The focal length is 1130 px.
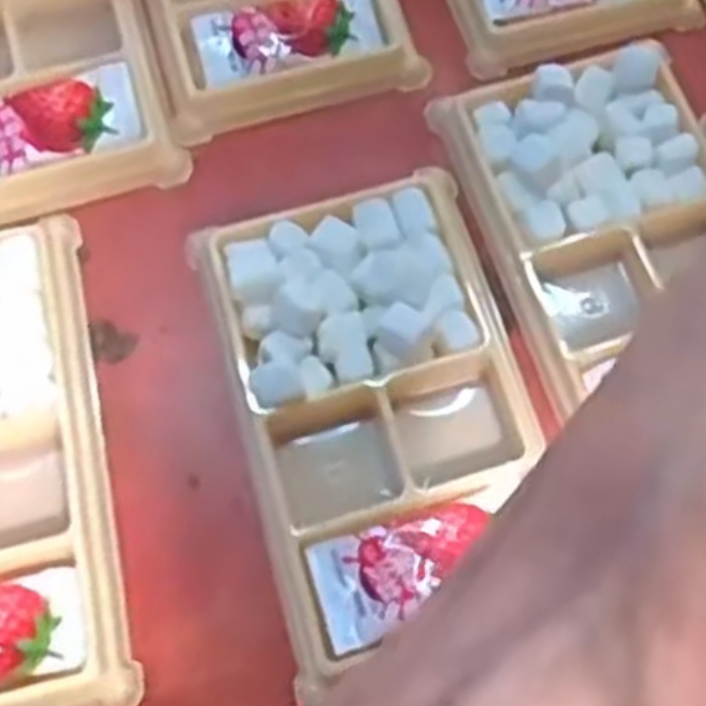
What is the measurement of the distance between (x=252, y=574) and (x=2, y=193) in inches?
5.24

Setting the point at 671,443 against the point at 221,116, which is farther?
the point at 221,116

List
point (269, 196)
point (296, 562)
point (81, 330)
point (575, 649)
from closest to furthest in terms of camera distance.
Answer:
1. point (575, 649)
2. point (296, 562)
3. point (81, 330)
4. point (269, 196)

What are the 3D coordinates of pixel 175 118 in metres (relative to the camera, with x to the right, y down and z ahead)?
(-0.054, -0.072, 0.349)

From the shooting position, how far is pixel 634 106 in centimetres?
33.7

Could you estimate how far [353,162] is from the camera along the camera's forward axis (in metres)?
0.36

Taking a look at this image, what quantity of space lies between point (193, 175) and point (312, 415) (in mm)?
89

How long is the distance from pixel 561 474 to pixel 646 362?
0.84 inches

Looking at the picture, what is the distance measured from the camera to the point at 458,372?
314mm

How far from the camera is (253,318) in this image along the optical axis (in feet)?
1.04

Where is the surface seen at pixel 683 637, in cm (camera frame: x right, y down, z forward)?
(4.2, 3.6, 14.2)

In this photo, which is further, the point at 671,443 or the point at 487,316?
the point at 487,316

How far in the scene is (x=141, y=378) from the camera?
323 mm

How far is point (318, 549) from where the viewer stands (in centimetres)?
29.3

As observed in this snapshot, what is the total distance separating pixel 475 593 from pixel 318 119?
0.22m

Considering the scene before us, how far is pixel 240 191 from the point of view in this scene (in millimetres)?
352

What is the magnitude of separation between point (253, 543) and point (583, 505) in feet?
0.54

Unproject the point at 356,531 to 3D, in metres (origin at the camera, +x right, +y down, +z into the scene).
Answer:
(0.001, 0.045, 0.292)

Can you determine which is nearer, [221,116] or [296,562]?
[296,562]

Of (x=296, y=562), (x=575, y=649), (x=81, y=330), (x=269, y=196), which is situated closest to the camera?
(x=575, y=649)

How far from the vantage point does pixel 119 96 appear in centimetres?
34.5

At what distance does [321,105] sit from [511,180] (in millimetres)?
68

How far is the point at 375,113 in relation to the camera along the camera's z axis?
0.36 metres
